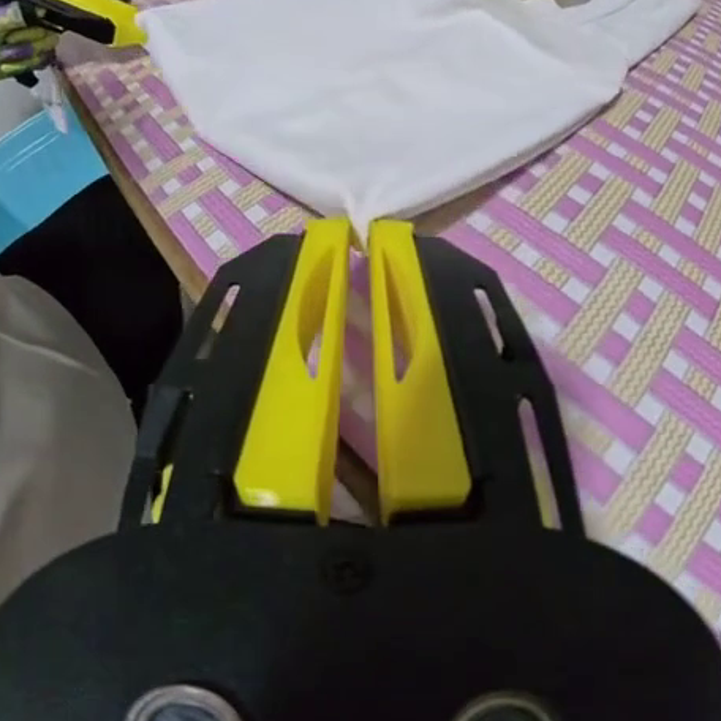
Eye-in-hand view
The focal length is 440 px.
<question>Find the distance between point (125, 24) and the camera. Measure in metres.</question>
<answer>0.28 metres</answer>
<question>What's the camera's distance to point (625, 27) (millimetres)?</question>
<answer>281 millimetres</answer>
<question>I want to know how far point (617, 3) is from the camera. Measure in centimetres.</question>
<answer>29 centimetres</answer>
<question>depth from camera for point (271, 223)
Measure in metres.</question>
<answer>0.23 metres</answer>
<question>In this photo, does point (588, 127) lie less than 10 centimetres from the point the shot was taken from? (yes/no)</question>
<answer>No</answer>
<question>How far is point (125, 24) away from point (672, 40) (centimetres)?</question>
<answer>52 centimetres</answer>
